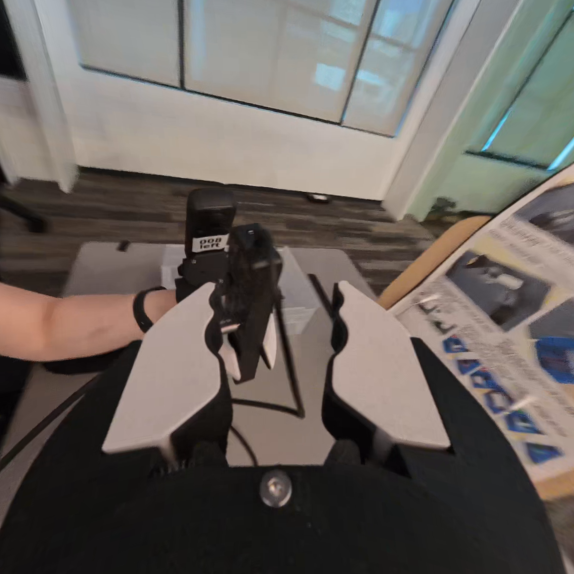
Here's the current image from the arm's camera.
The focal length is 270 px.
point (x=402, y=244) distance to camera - 287 cm
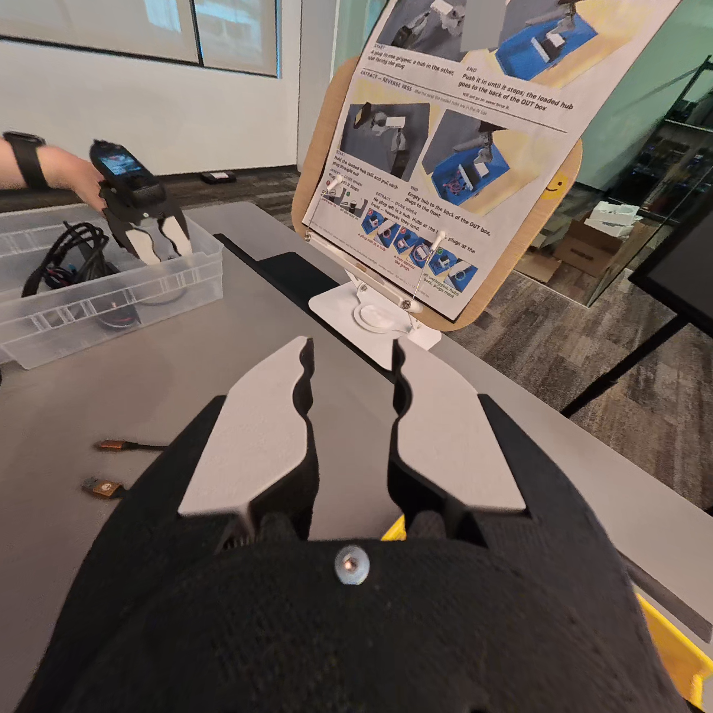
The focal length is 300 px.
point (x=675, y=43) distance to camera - 412 cm
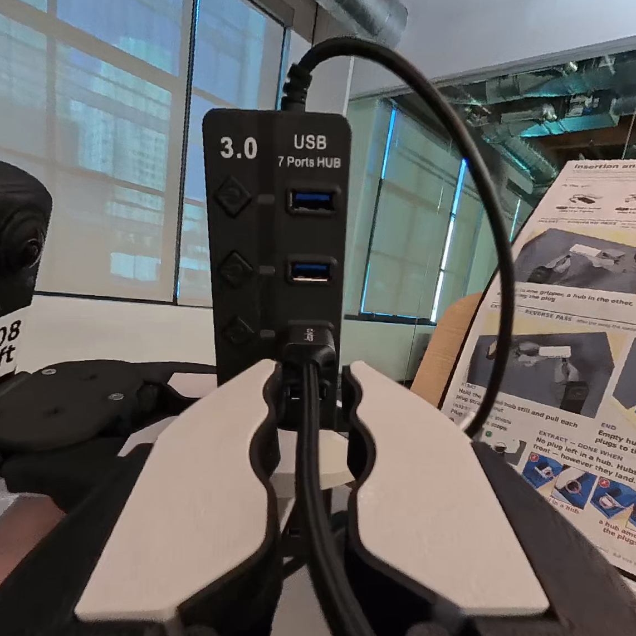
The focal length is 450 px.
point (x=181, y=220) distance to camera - 320 cm
